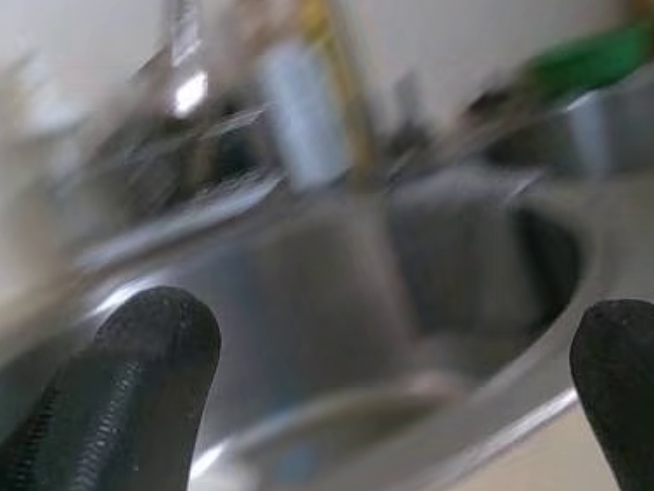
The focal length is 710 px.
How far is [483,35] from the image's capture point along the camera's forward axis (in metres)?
0.794

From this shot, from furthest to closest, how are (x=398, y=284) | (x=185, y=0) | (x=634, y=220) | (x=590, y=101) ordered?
1. (x=590, y=101)
2. (x=398, y=284)
3. (x=185, y=0)
4. (x=634, y=220)

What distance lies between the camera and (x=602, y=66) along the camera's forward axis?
0.741 m

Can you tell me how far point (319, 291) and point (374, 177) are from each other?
0.112 metres

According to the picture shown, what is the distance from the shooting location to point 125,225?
1.869 feet

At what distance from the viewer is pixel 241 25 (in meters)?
0.650

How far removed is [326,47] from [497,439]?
1.679 ft

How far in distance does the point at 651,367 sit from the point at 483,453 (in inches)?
4.04

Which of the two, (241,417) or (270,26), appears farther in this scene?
(270,26)

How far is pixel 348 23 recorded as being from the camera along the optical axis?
2.314ft

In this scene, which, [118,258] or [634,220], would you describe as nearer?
[634,220]

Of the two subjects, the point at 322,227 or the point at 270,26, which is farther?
the point at 270,26

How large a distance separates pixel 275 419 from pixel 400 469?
40.3cm

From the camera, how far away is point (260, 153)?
0.617m

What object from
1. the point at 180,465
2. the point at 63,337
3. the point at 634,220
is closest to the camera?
the point at 180,465

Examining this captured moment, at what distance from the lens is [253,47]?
63.7 cm

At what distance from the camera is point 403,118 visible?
0.745 metres

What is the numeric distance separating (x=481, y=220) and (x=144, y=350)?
411 millimetres

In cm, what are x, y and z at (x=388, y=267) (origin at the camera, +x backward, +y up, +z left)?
(-54.7, -1.7, -4.8)

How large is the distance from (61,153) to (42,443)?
528mm

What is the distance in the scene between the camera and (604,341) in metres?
0.094

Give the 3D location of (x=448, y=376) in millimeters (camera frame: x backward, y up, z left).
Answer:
(-549, -103, -96)

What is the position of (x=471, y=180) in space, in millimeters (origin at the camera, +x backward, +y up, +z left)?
(-500, 46, -104)
